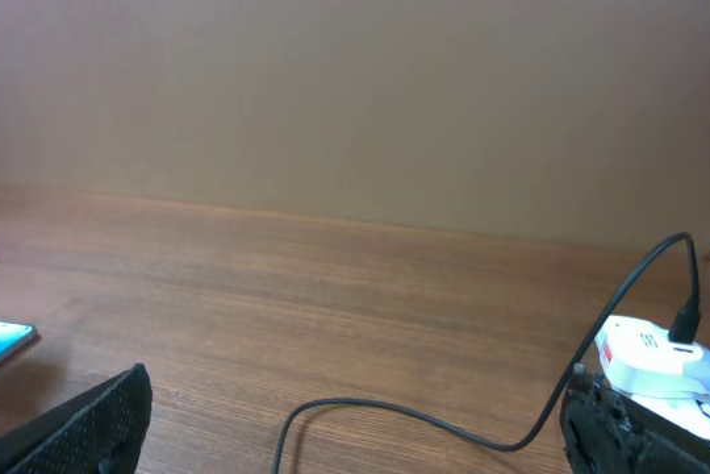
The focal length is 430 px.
[request] What advance is still needed to bring the fingertips level with the phone seen at (0, 337)? Give it in meters.
[reply] 0.235
[request] In this picture, the phone seen at (0, 337) is left of the gripper or right?
[reply] left
